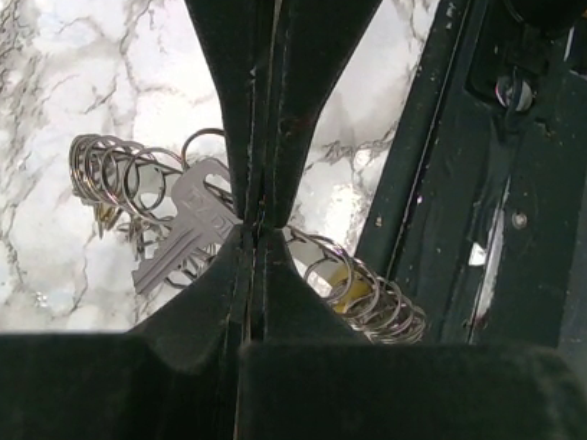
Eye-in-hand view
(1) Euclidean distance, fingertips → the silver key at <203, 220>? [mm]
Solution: About 17 millimetres straight-line.
